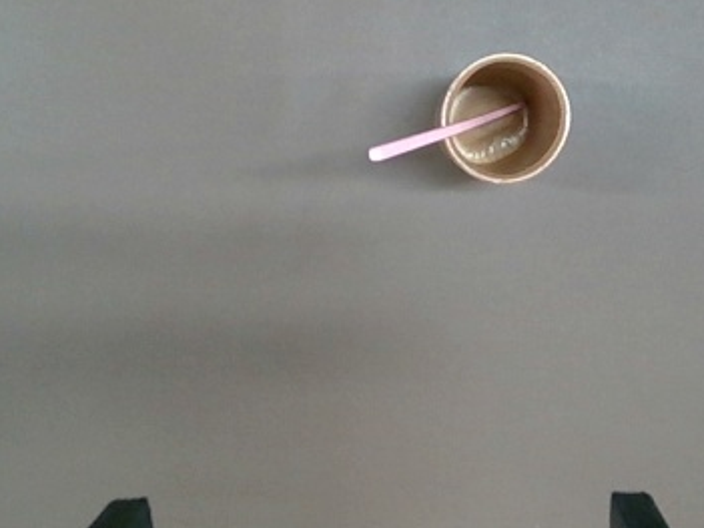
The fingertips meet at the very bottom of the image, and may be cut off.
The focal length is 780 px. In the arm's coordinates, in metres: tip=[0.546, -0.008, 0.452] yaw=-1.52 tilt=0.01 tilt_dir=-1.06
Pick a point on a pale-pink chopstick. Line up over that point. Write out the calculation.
Pale-pink chopstick: at (392, 147)
Where the gripper would land: (408, 240)
Offset right in the image ≈ -0.009 m
Offset up in the image ≈ 0.073 m
Image right, in the arm's axes = (cos(yaw), sin(yaw)) = (cos(-1.52), sin(-1.52)) = (0.051, -0.999)
Image up, in the arm's axes = (-sin(yaw), cos(yaw)) = (0.999, 0.051)
Move = offset right × image right + offset up × image up = -0.009 × (0.051, -0.999) + 0.073 × (0.999, 0.051) = (0.072, 0.013) m
Goal = tip + move = (0.546, -0.008) + (0.072, 0.013) = (0.618, 0.005) m
Distance to move = √(0.072² + 0.013²) = 0.073 m
Lined up to begin with (within 0.02 m)? 0.073 ≥ 0.02, so no
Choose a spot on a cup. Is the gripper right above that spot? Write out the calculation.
Cup: at (520, 141)
Where the gripper would land: (408, 240)
Offset right in the image ≈ 0.083 m
Offset up in the image ≈ 0.075 m
Image right, in the arm's axes = (cos(yaw), sin(yaw)) = (cos(-1.52), sin(-1.52)) = (0.051, -0.999)
Image up, in the arm's axes = (-sin(yaw), cos(yaw)) = (0.999, 0.051)
Move = offset right × image right + offset up × image up = 0.083 × (0.051, -0.999) + 0.075 × (0.999, 0.051) = (0.079, -0.079) m
Goal = tip + move = (0.546, -0.008) + (0.079, -0.079) = (0.625, -0.087) m
Distance to move = √(0.079² + (-0.079)²) = 0.112 m
Lined up (within 0.02 m)? 0.112 ≥ 0.02, so no
